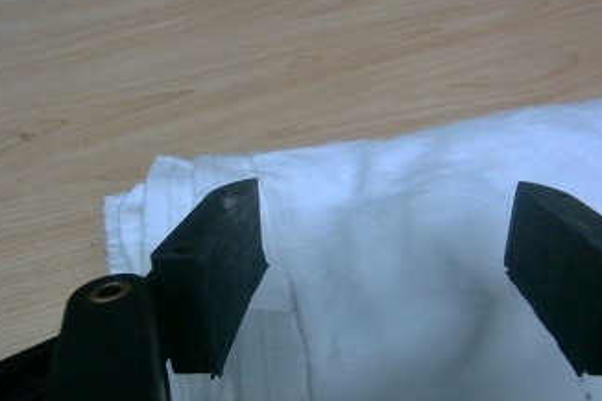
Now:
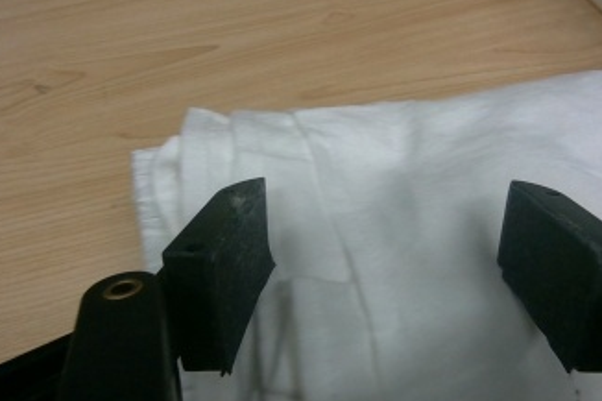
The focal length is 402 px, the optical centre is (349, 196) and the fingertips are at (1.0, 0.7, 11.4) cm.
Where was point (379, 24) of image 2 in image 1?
[342, 65]
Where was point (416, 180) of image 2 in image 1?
[357, 215]
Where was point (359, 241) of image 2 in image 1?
[302, 273]
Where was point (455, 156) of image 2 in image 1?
[393, 193]
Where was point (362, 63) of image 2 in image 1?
[326, 102]
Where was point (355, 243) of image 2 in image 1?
[299, 275]
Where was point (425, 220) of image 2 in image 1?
[360, 252]
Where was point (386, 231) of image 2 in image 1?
[327, 263]
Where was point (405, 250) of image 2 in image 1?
[343, 279]
